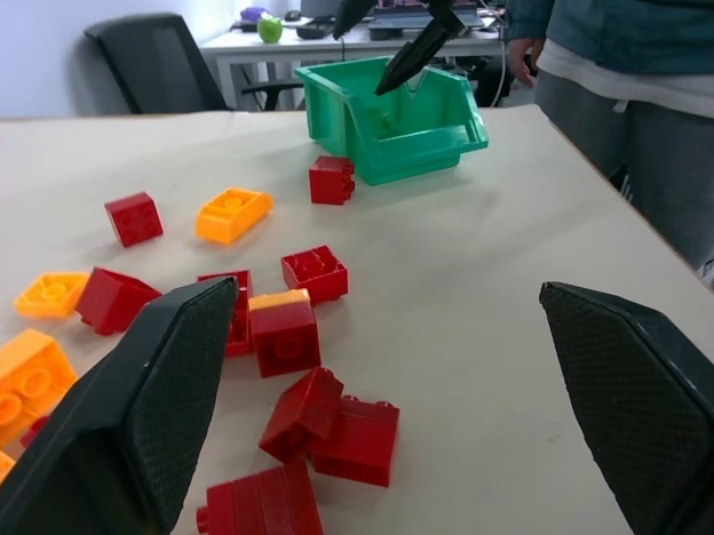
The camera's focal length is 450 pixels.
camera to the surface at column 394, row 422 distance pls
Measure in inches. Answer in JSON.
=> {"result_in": 7.9}
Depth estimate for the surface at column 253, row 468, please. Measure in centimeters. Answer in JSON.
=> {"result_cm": 20.1}
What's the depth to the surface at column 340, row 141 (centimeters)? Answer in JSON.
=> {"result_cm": 47.9}
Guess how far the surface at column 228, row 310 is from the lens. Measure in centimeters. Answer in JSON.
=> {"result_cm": 9.4}
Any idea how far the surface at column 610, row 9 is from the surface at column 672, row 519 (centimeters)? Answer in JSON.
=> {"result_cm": 85.5}
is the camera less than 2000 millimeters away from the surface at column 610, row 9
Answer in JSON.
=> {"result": true}
